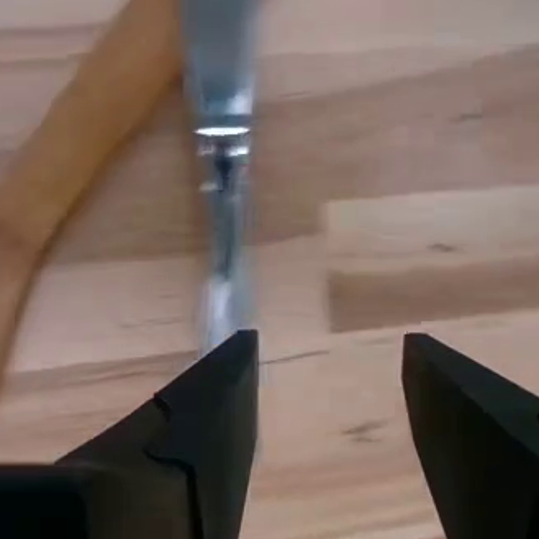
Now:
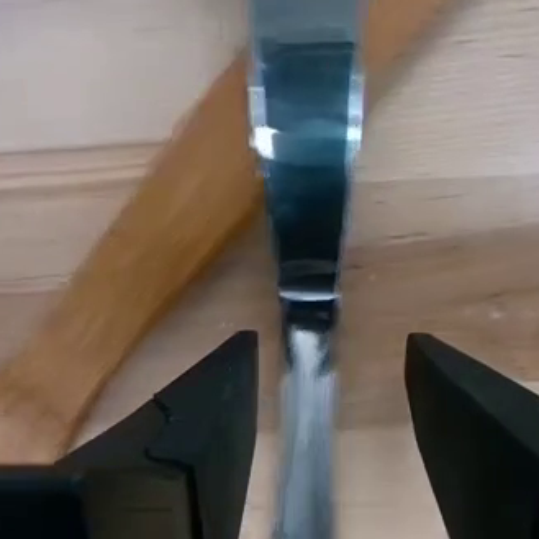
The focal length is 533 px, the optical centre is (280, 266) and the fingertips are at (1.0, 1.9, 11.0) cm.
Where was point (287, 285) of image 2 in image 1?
[209, 127]
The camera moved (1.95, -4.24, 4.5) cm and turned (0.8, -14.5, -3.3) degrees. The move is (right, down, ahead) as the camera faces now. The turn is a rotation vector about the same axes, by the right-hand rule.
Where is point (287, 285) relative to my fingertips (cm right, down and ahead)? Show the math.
Match in image 1: (209, 127)
Lens distortion: small
Without the rotation = (209, 127) rotated by (-0.8, 14.5, 3.3) degrees = (352, 135)
Disparity in y = 135 − 285 = -150 px
Pixels from centre = 135 − 266 = -131 px
Depth = (focal length × move down − pixels from centre × move ahead) / disparity = (533 × (-4.24) − (-131) × 4.5) / (-150) = (-2259.92 − (-589.5)) / (-150) = -1670.42 / (-150) = 11.1 cm
Right of the camera = (x − centre x) × depth / focal length = (287 − 280) × 11.1 / 533 = 0.1 cm
Down from the camera = (y − centre y) × depth / focal length = (285 − 266) × 11.1 / 533 = 0.4 cm
From the fingertips = (right, down, depth) − fingertips = (0.1, 0.4, 11.1) − (1.0, 1.9, 11.0) = (-0.9, -1.5, 0.1) cm
Is that point where the fingertips would close? maybe
